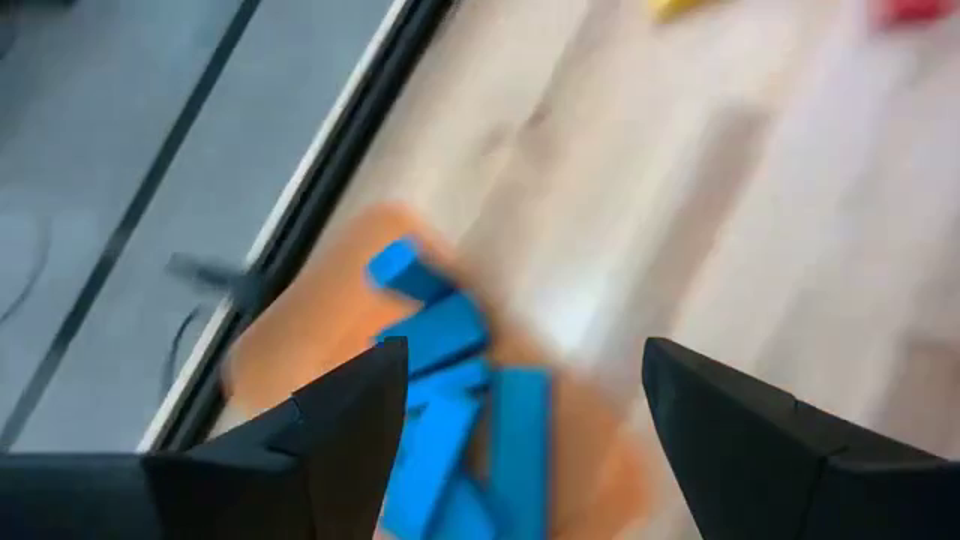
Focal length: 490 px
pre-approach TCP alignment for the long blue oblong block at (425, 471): Left by 4 cm; down by 12 cm.
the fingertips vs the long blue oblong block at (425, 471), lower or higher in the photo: Higher.
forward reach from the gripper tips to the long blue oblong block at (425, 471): 10 cm.
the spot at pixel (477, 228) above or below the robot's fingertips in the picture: Above.
